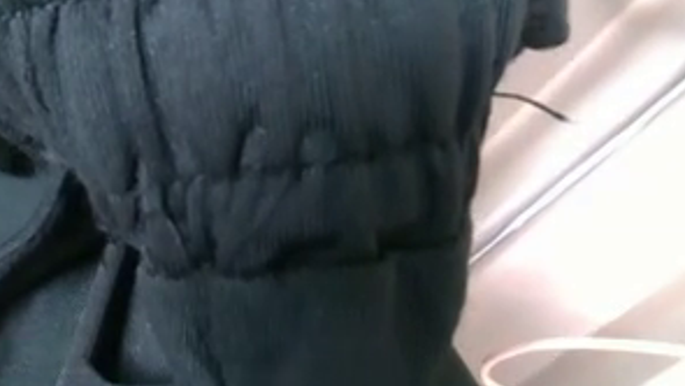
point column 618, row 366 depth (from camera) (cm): 78
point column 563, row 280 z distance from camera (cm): 84
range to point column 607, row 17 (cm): 79
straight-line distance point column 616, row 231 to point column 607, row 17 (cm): 21
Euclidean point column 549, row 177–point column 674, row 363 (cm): 21
